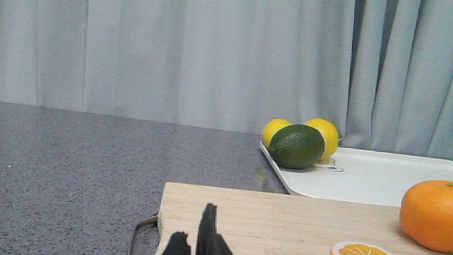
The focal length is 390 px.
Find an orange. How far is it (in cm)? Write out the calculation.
Position in the image: (429, 215)
Edges: (426, 180), (426, 247)
Size in the image = 247 - 180 = 67 px
Physical size ~ 6.1 cm
Distance from the camera = focal length * physical size / size in the image = 390 * 6.1 / 67 = 35.5 cm
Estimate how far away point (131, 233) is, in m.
0.336
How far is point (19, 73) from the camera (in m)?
0.726
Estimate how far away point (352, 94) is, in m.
0.759
